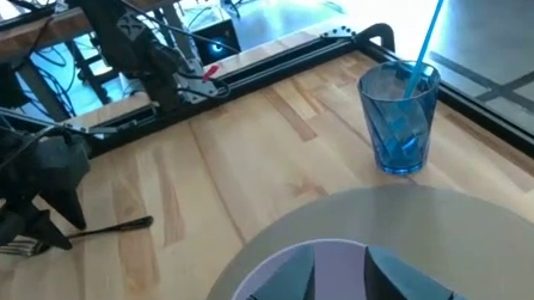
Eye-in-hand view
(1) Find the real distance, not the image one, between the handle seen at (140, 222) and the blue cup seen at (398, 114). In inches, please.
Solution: 13.9 inches
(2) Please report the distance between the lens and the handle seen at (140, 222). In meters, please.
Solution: 0.514 meters
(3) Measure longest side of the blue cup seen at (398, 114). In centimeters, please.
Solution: 13.2 centimeters
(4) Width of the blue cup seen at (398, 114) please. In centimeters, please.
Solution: 7.5 centimeters
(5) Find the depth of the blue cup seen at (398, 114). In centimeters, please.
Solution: 41.8 centimeters
